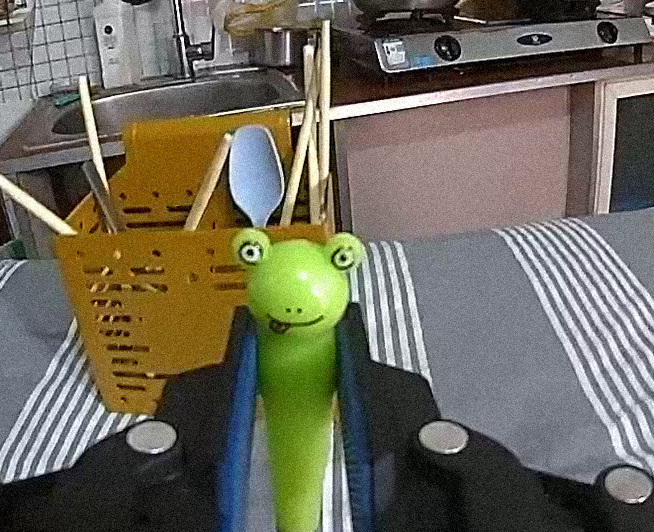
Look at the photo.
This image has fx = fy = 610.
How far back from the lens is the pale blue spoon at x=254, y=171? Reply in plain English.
Roughly 358 mm.

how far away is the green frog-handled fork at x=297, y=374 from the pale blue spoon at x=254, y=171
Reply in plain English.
Approximately 258 mm.

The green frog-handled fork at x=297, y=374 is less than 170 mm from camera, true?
yes

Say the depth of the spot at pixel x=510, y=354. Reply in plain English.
388 mm from the camera.

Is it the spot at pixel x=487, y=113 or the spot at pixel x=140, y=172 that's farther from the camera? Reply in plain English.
My answer is the spot at pixel x=487, y=113.

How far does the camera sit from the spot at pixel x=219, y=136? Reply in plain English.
Roughly 357 mm from the viewpoint.

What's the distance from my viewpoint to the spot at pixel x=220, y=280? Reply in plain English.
Roughly 317 mm from the viewpoint.

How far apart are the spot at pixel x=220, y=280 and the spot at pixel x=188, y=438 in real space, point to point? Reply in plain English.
About 236 mm apart.

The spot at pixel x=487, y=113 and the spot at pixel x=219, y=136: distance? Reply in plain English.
My estimate is 942 mm.

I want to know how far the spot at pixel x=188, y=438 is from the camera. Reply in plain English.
84 mm or so.

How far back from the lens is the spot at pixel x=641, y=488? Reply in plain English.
Its depth is about 69 mm.

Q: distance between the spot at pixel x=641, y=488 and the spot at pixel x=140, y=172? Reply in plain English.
About 349 mm apart.

